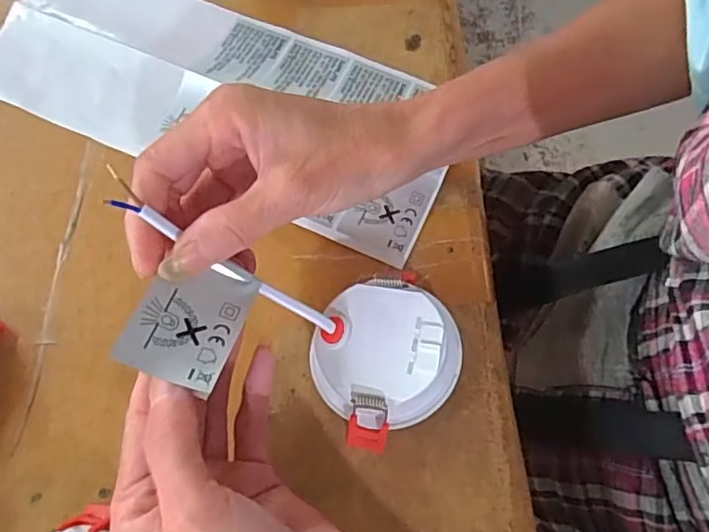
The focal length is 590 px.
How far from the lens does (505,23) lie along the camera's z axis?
1488 mm

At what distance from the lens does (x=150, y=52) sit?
0.36 m

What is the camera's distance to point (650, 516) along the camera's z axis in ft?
0.99

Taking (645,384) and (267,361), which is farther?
(645,384)

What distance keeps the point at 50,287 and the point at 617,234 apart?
35.0 cm

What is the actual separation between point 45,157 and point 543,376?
331 mm

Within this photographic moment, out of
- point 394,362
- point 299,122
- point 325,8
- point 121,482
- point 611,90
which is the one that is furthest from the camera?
point 325,8

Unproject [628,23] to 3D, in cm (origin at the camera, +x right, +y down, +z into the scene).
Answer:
(13.9, -12.3, 30.0)

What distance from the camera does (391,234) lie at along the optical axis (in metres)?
0.32

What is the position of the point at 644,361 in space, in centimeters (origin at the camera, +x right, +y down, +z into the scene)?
(15.8, 5.2, 32.2)

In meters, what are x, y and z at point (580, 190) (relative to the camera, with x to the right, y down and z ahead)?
(0.180, -0.060, 0.470)

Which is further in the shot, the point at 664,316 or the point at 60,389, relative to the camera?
the point at 664,316

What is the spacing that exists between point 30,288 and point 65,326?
1.20 inches

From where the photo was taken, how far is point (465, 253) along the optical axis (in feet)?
1.05

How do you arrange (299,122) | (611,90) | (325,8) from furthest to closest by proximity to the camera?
(325,8), (611,90), (299,122)

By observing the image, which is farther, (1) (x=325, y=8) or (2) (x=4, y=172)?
(1) (x=325, y=8)

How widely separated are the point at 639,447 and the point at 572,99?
0.18m

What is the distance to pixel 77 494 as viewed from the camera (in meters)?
0.27

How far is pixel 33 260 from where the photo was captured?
314 mm

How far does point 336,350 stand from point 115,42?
24.4cm

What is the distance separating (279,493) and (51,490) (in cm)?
10.7

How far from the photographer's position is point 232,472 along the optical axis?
250mm

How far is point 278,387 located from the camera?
0.29 meters
